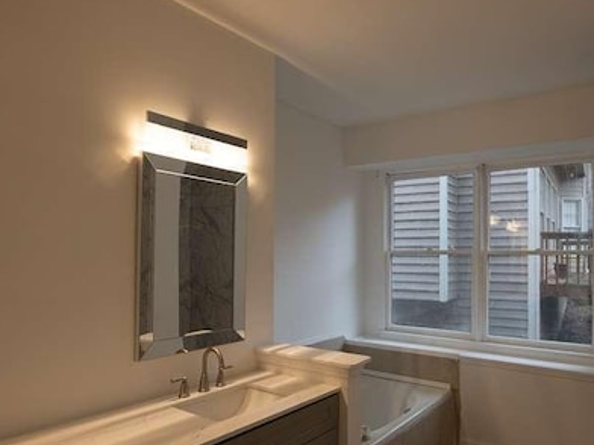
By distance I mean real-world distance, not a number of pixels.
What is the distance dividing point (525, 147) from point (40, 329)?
3.18 metres

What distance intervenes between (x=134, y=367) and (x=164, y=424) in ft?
1.12

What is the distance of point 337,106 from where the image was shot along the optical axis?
3416 mm

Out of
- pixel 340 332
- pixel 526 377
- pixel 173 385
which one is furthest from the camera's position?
pixel 340 332

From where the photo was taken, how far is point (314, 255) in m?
3.54

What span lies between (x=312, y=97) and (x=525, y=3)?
1591 millimetres

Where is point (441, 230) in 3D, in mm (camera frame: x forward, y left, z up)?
(3792, -1364, -82)

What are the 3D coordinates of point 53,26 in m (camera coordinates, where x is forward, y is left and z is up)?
(1.74, 0.87, 0.71)

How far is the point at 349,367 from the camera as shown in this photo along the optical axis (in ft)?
6.53

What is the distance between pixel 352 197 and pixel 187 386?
2537 mm

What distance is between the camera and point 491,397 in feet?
9.76

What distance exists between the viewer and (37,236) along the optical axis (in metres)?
1.63

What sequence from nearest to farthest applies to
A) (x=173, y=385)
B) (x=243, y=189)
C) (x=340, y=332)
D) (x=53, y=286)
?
(x=53, y=286)
(x=173, y=385)
(x=243, y=189)
(x=340, y=332)

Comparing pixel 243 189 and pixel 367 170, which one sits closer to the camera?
pixel 243 189

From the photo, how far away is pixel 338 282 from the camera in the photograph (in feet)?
12.5

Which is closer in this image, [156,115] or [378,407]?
[156,115]

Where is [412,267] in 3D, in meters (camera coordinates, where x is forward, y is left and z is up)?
(3.93, -1.13, -0.44)

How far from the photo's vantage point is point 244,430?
1.58 meters

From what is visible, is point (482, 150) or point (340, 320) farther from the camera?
point (340, 320)

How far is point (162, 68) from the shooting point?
2.06m

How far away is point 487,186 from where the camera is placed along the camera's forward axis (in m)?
3.54

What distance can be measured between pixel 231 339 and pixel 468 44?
2.09 m

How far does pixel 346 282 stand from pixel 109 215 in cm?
247
